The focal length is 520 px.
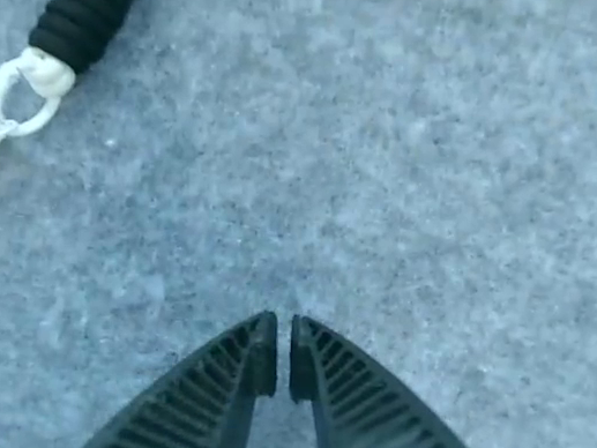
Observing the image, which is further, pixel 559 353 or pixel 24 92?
pixel 24 92

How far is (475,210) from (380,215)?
0.025 meters

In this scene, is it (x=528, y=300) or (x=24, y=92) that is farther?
(x=24, y=92)

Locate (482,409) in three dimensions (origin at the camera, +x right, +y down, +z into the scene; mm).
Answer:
(47, 47, 131)

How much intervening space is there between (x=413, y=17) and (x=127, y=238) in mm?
100

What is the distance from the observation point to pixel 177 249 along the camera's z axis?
14.4cm

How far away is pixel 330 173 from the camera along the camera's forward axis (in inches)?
5.60

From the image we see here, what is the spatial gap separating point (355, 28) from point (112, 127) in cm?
7.4

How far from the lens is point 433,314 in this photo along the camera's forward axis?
13.5cm

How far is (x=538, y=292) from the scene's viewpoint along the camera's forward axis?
133 millimetres

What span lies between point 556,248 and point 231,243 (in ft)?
0.281

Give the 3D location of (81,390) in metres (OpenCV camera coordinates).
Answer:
(-0.059, 0.045, 0.143)

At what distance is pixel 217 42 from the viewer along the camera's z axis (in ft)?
0.492

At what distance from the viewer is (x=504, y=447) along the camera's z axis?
130 millimetres

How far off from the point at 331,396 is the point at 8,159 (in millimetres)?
115

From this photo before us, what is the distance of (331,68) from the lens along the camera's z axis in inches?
5.73

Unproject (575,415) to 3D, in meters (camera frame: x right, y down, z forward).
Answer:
(0.070, 0.048, 0.129)

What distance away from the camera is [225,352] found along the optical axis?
0.368 feet

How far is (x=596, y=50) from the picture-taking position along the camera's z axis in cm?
13.8

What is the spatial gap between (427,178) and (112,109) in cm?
9.1
